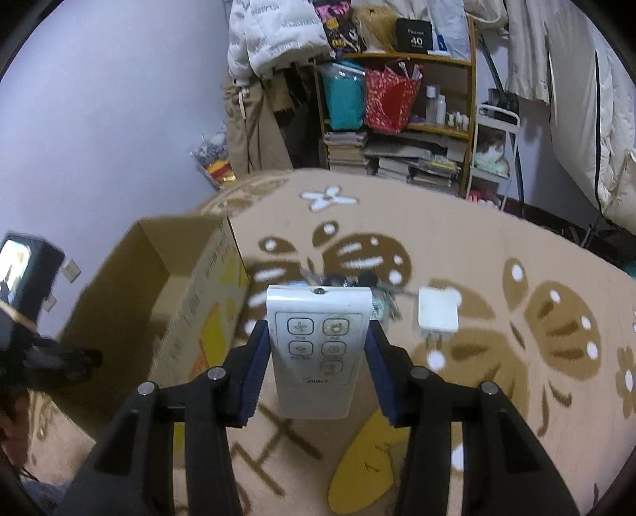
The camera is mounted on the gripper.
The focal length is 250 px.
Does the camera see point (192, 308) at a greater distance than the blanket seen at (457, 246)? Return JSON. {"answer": false}
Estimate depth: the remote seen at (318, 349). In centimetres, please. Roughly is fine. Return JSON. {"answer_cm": 11}
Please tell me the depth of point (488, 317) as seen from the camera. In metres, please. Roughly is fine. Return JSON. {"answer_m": 0.23}
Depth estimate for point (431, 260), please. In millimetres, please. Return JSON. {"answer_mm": 297}
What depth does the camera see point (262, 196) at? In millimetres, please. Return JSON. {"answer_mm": 491}
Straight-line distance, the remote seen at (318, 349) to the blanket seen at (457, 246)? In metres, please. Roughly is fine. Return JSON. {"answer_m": 0.29}
